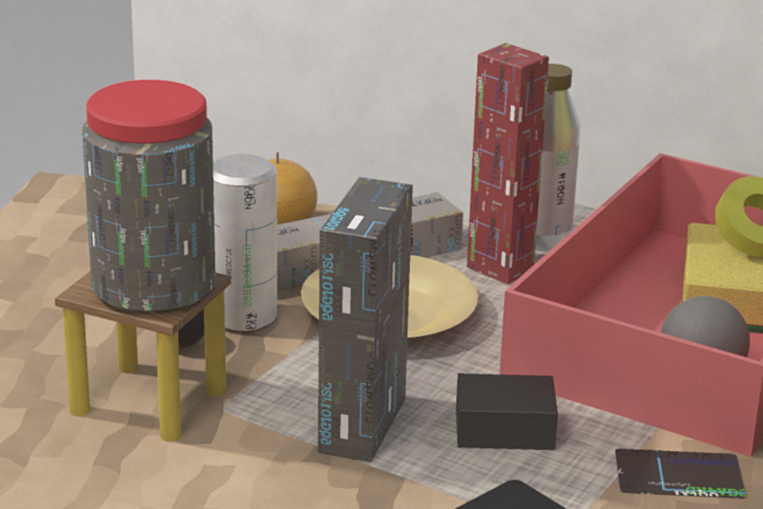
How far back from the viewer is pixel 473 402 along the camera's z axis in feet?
4.115

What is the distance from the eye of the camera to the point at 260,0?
186.5cm

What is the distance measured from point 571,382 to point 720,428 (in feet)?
0.383

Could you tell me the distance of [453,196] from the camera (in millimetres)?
1920

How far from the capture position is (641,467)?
4.074 ft

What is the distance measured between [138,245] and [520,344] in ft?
1.002

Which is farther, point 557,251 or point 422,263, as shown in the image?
point 422,263

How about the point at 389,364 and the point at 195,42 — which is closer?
the point at 389,364

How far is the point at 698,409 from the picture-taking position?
1.265 m

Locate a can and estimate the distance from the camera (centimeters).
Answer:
[246,239], 135.6 centimeters

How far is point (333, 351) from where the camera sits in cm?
120.7

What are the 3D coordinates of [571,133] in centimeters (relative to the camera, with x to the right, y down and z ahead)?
(16.0, -10.2, 149.1)

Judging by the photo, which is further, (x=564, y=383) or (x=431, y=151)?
(x=431, y=151)

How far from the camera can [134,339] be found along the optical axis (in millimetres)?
1330

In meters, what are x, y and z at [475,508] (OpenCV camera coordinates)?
(0.062, 0.168, 1.174)

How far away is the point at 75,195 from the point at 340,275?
0.506m

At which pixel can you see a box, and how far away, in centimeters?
(363, 317), 118.8 centimeters

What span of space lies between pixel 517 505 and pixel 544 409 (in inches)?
3.66

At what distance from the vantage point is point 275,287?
1.397 meters
